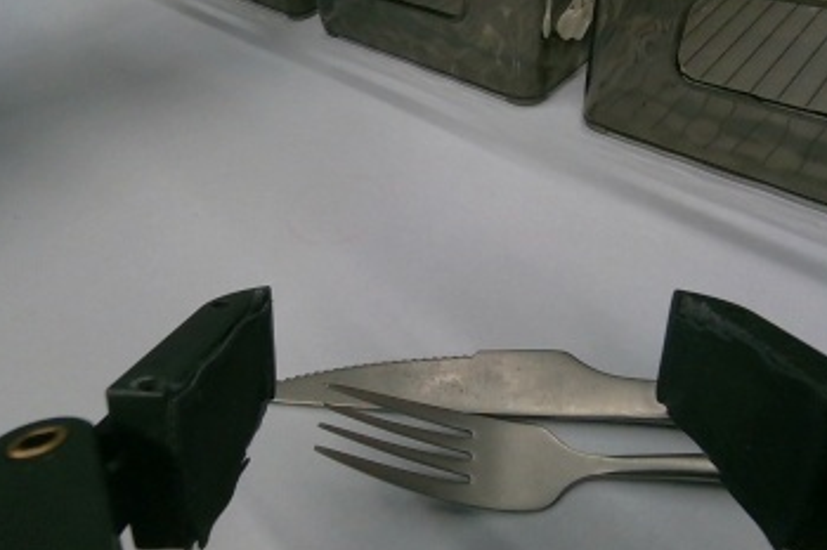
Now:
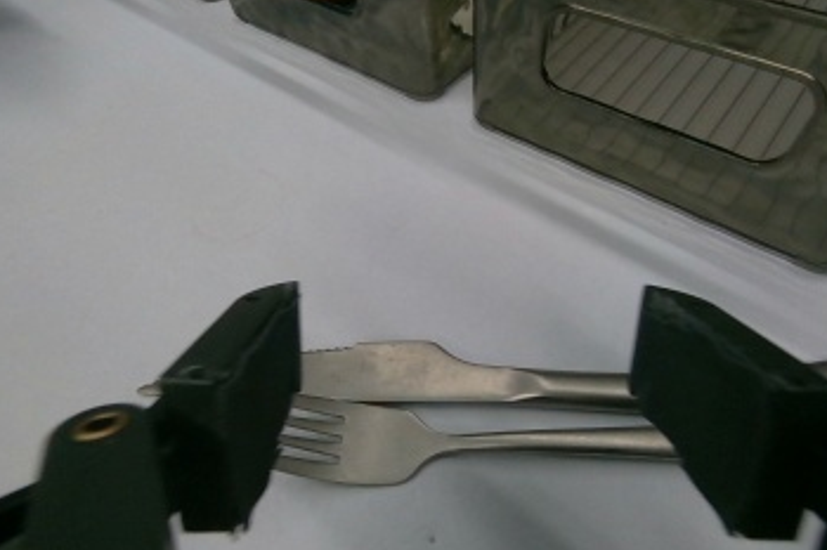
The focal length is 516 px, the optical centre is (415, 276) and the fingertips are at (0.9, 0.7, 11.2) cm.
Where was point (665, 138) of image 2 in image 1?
[817, 126]
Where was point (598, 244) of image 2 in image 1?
[741, 248]
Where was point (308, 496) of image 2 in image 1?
[435, 520]
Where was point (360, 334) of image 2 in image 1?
[480, 341]
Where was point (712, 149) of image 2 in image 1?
out of view
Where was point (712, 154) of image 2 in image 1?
out of view
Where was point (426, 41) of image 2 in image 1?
[532, 43]
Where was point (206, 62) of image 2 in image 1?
[296, 74]
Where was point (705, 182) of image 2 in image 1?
out of view
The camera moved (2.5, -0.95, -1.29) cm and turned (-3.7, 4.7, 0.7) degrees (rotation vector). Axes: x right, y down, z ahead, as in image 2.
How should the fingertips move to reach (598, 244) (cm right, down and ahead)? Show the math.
In image 1: (741, 248)
Lens distortion: small
Corrected for the turn = (741, 248) rotated by (3.7, -4.7, -0.7) degrees = (686, 213)
Disparity in x = 686 − 598 = 88 px
Pixels from centre = 686 − 415 = 271 px
Depth = (focal length × move right − pixels from centre × move ahead) ÷ disparity = (516 × 2.5 − 271 × (-1.29)) ÷ 88 = (1290 − (-349.59)) ÷ 88 = 1639.59 ÷ 88 = 18.6 cm
Right of the camera = (x − centre x) × depth ÷ focal length = (598 − 415) × 18.6 ÷ 516 = 6.6 cm
Down from the camera = (y − centre y) × depth ÷ focal length = (244 − 276) × 18.6 ÷ 516 = -1.2 cm
Offset = (right, down, depth) − fingertips = (6.6, -1.2, 18.6) − (0.9, 0.7, 11.2) = (5.7, -1.9, 7.4) cm
Would the fingertips close on that exact spot? no
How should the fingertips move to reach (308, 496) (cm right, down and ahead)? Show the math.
In image 1: (435, 520)
Lens distortion: small
Corrected for the turn = (435, 520) rotated by (3.7, -4.7, -0.7) degrees = (395, 480)
Disparity in x = 395 − 308 = 87 px
Pixels from centre = 395 − 415 = -20 px
Depth = (focal length × move right − pixels from centre × move ahead) ÷ disparity = (516 × 2.5 − (-20) × (-1.29)) ÷ 87 = (1290 − 25.8) ÷ 87 = 1264.2 ÷ 87 = 14.5 cm
Right of the camera = (x − centre x) × depth ÷ focal length = (308 − 415) × 14.5 ÷ 516 = -3.0 cm
Down from the camera = (y − centre y) × depth ÷ focal length = (496 − 276) × 14.5 ÷ 516 = 6.2 cm
Offset = (right, down, depth) − fingertips = (-3.0, 6.2, 14.5) − (0.9, 0.7, 11.2) = (-3.9, 5.5, 3.3) cm
Would the fingertips close on that exact spot? no
